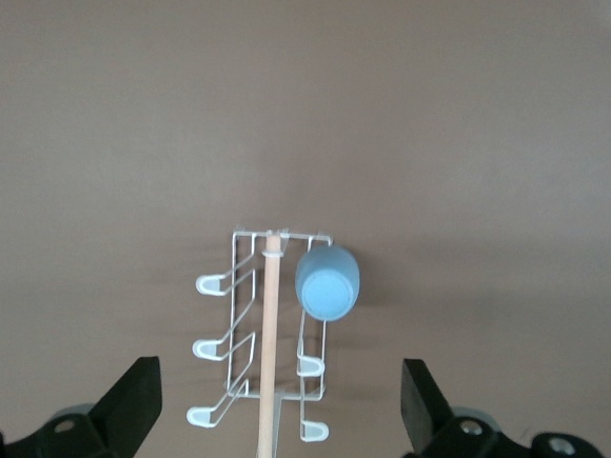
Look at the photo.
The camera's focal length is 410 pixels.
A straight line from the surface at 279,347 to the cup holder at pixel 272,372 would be 17.6 centimetres long.
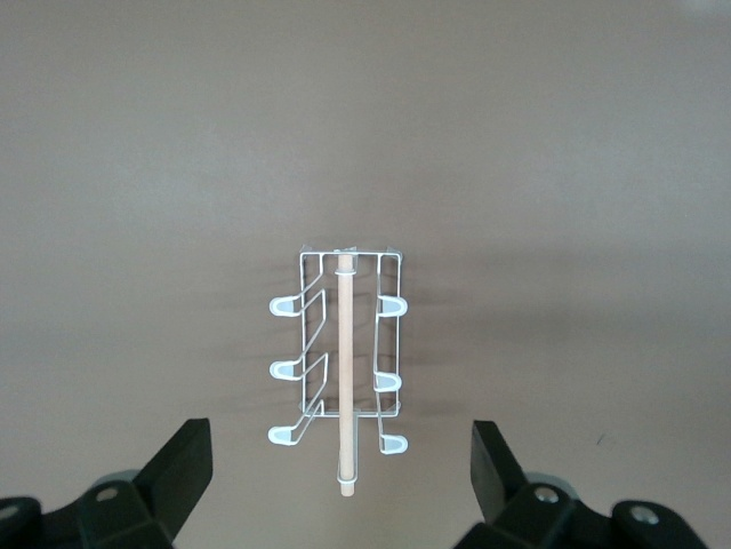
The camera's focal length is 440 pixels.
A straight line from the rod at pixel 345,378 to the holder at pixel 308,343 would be 15.6 centimetres long.
